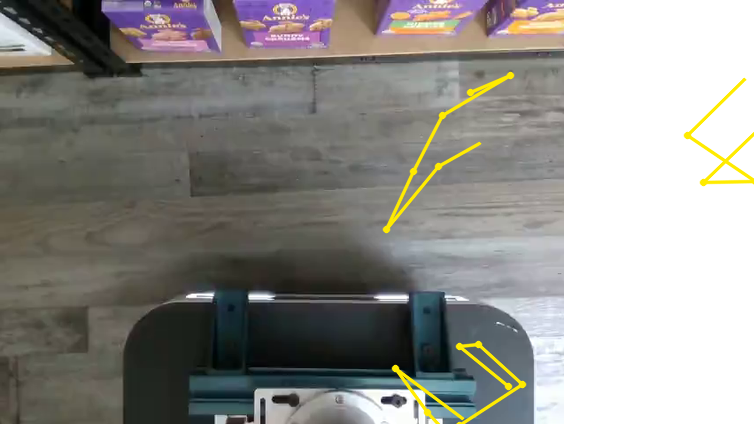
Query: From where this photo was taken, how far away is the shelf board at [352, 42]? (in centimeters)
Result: 92.7 centimetres
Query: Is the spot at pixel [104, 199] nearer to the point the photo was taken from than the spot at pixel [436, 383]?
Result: no
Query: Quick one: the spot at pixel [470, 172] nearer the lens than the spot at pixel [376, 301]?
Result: no
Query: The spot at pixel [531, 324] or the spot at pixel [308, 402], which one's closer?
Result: the spot at pixel [308, 402]
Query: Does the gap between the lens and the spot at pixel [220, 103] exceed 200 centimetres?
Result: no
